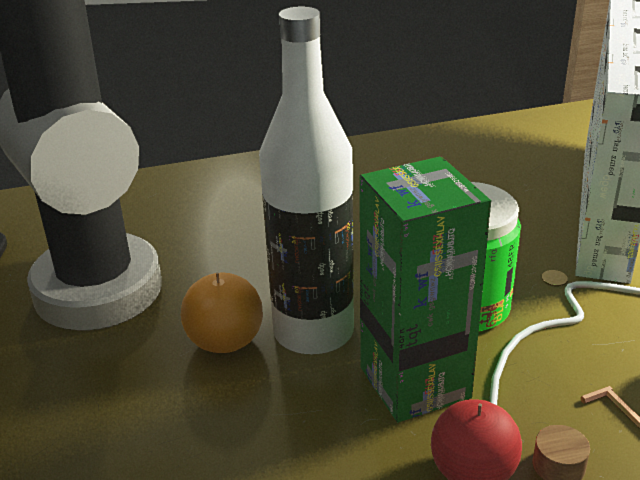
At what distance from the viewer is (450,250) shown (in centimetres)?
60.3

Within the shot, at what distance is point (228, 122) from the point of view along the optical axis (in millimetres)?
2783

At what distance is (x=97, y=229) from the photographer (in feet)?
2.506

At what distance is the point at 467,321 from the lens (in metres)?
0.649

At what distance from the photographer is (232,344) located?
730 millimetres

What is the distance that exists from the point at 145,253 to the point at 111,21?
3.085 metres

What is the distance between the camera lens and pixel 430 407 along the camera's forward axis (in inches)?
27.00

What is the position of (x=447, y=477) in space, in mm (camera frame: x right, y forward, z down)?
(93, 609, 173)

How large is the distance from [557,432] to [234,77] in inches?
103.32

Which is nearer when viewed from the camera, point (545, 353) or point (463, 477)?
point (463, 477)

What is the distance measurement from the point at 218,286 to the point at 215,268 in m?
0.141

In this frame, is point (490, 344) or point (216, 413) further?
point (490, 344)

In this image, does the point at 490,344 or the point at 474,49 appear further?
the point at 474,49

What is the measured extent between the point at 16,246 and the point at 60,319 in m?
0.173

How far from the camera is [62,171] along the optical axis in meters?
0.700

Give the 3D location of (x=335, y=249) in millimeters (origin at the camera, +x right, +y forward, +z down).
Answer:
(13, 698, 8)

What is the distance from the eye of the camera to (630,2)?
92.2 centimetres
